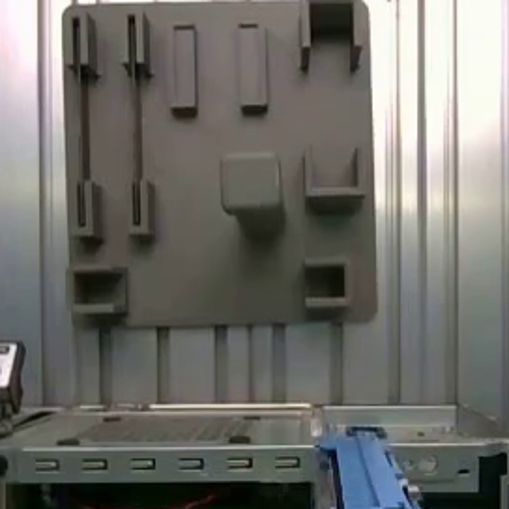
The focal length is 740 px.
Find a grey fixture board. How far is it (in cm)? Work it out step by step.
Pixel: (221, 115)
Endpoints: (215, 3), (224, 325)
Size in the image = sqrt((224 - 215)**2 + (325 - 3)**2) = 322 px
True size ~ 21.7 cm
Distance = focal length * true size / size in the image = 740 * 21.7 / 322 = 49.9 cm
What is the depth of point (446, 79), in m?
0.511
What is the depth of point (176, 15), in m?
0.494
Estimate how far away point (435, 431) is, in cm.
48.1
